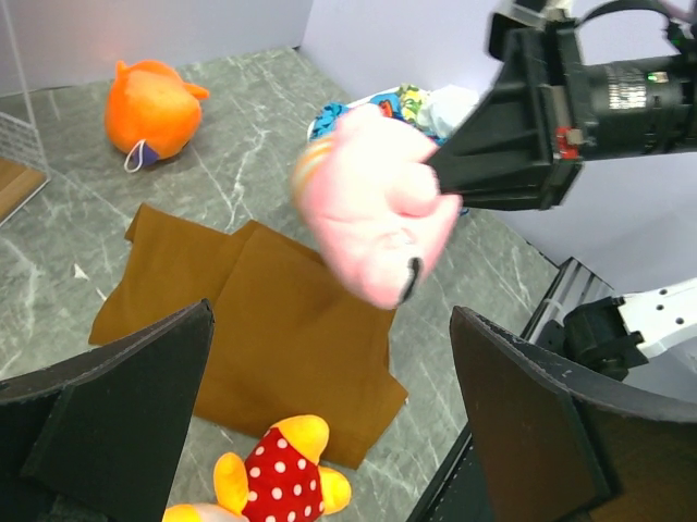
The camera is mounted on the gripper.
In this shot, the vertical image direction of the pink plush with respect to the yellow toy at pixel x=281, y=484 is up.
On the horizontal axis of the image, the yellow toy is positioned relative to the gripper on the left.
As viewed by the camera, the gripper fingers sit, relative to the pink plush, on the left.
